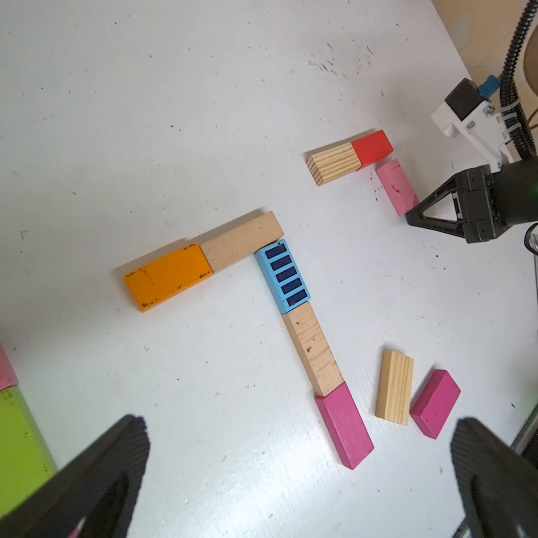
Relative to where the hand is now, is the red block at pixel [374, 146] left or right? Right.
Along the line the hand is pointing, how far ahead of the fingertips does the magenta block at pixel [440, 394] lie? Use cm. 16.6 cm.
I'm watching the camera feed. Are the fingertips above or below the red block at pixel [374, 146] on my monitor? Below.
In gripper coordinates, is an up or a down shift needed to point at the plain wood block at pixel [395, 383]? Down.
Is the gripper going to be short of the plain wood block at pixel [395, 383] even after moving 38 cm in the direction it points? No.
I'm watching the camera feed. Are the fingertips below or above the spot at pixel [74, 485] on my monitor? Above.
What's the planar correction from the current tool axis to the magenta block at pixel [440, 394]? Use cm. 14.2 cm to the right / 18.0 cm down.
